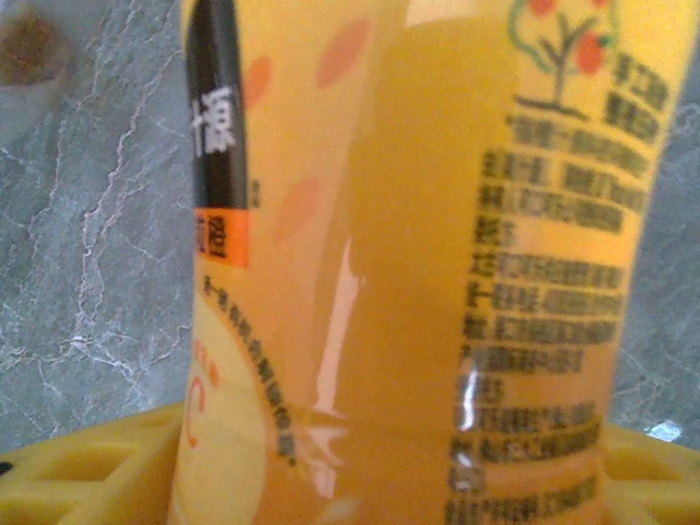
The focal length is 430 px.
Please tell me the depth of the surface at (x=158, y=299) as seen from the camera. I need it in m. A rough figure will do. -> Somewhere near 0.10 metres.
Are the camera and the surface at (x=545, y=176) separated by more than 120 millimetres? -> No
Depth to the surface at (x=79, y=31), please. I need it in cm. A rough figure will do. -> The surface at (x=79, y=31) sits about 10 centimetres away.
